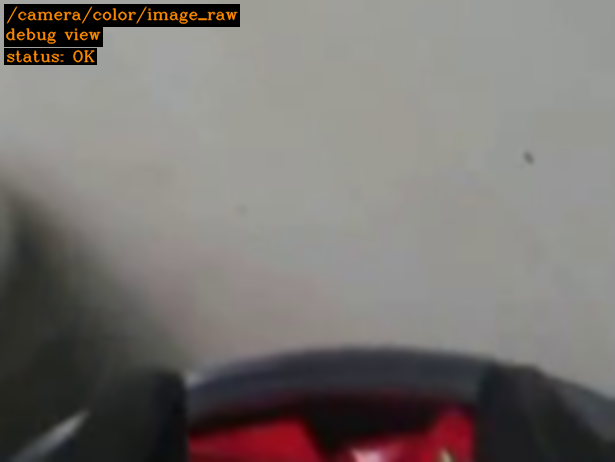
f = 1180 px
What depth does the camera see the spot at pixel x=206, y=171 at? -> ~0.257 m
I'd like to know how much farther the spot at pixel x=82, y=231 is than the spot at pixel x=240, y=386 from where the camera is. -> ~0.038 m
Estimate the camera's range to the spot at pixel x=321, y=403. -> ~0.222 m
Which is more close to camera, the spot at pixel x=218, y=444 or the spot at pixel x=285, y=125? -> The spot at pixel x=218, y=444
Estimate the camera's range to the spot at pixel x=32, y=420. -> ~0.250 m
